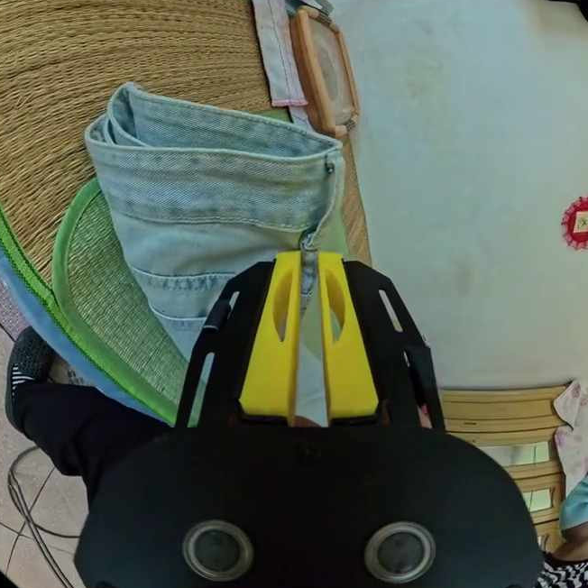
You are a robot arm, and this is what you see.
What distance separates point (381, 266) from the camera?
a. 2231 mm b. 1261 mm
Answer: b
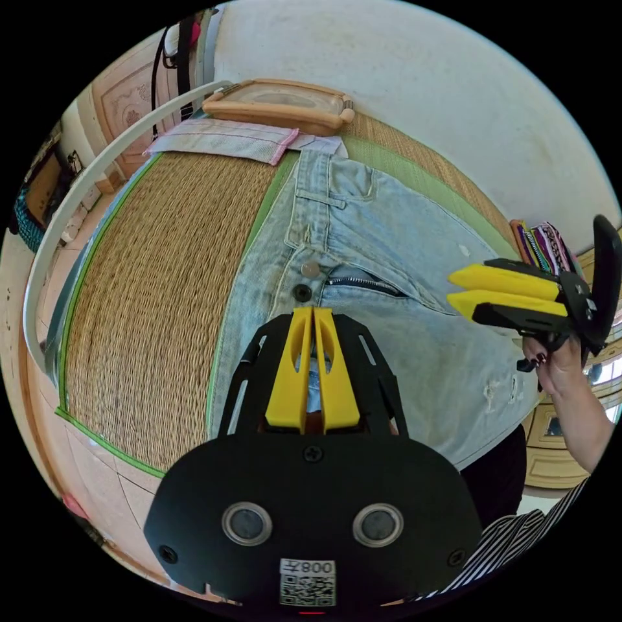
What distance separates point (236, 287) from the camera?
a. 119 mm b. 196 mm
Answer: b
